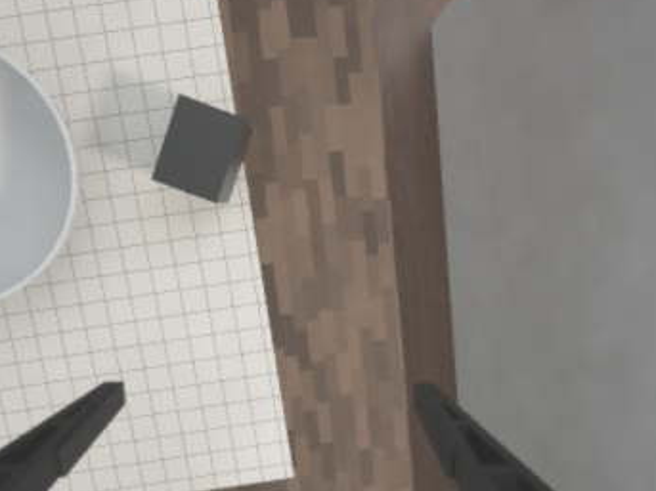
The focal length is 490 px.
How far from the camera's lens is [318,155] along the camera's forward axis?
1.194ft

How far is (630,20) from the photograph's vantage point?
1.433 feet

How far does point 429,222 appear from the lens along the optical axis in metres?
1.047

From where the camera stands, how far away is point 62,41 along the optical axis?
347 millimetres

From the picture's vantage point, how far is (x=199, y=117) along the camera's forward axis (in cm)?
30.5

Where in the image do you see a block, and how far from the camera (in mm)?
(203, 149), 307 mm

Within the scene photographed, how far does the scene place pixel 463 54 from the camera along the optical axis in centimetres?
84.6

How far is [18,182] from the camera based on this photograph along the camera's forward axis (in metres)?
0.349

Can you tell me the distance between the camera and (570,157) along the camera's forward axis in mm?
546
